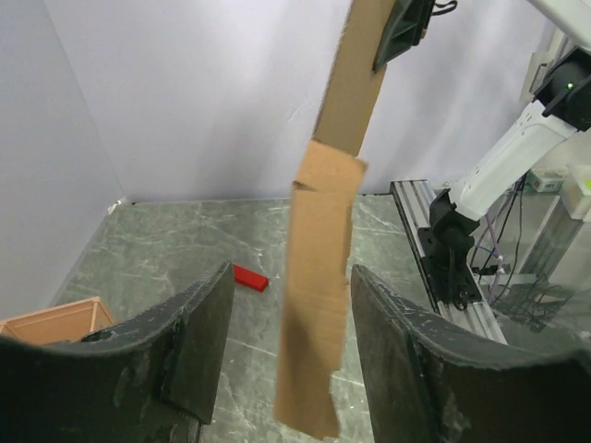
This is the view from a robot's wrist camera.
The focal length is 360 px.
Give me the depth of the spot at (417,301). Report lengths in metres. 0.653
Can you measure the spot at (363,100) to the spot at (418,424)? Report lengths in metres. 0.335
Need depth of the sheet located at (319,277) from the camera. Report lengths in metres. 0.184
